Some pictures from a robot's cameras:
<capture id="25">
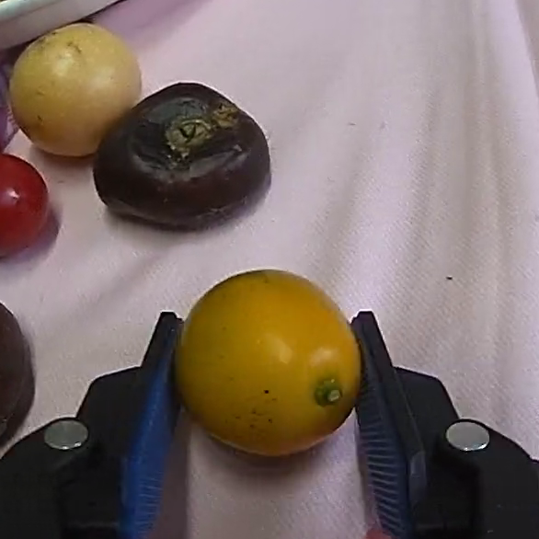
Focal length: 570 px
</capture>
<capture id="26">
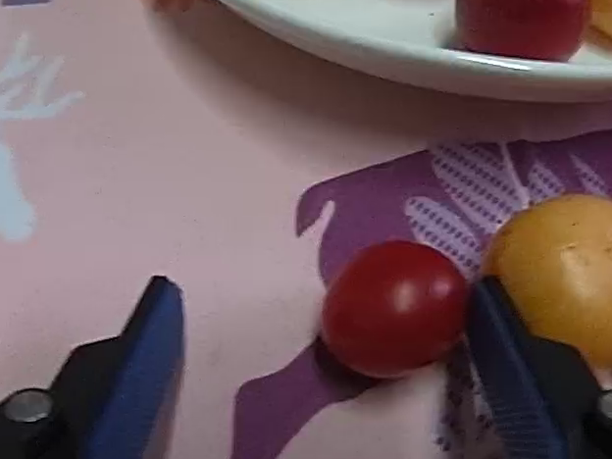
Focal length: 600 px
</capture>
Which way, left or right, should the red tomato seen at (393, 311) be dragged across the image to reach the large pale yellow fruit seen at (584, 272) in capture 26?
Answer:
Right
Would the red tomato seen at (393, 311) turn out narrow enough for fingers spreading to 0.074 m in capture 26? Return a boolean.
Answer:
True
